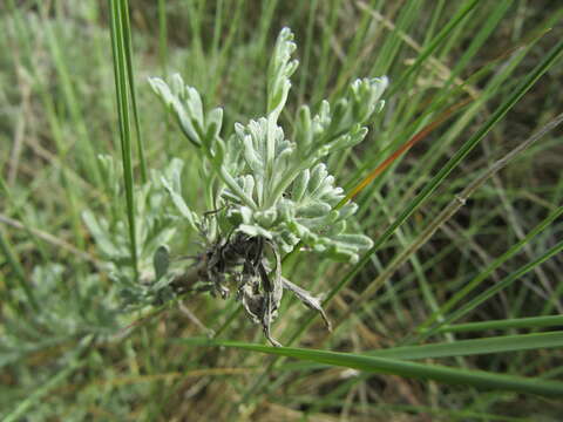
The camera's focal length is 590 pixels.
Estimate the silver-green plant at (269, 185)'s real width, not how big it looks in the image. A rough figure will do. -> 3 centimetres
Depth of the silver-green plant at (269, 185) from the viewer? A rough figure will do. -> 9 centimetres
